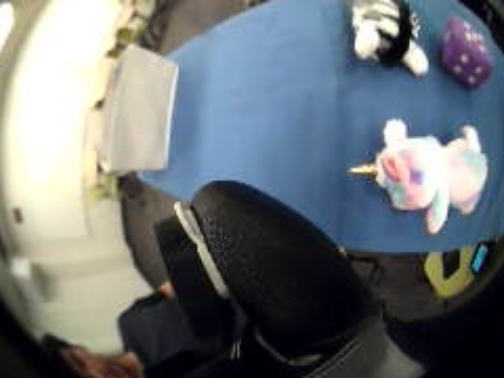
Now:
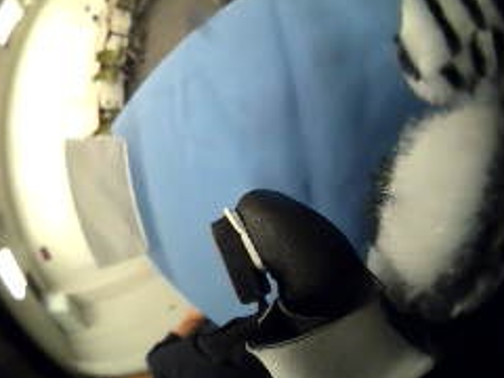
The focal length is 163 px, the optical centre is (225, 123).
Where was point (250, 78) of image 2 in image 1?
[304, 8]
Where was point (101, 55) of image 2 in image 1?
[121, 32]
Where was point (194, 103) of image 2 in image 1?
[271, 20]
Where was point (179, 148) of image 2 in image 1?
[255, 42]
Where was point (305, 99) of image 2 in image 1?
[324, 11]
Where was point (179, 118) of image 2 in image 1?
[258, 29]
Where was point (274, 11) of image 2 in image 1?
out of view
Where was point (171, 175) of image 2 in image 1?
[241, 61]
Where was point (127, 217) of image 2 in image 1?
[160, 127]
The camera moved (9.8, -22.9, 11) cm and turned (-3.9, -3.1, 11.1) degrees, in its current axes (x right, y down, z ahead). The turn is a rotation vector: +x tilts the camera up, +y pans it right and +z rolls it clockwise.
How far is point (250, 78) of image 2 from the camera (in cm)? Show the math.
Same point in image 1: (304, 8)
Lens distortion: too large to triangulate
Estimated depth ≈ 11.4 cm
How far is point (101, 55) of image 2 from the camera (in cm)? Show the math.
Same point in image 1: (121, 32)
Lens distortion: too large to triangulate
Estimated depth ≈ 219.5 cm
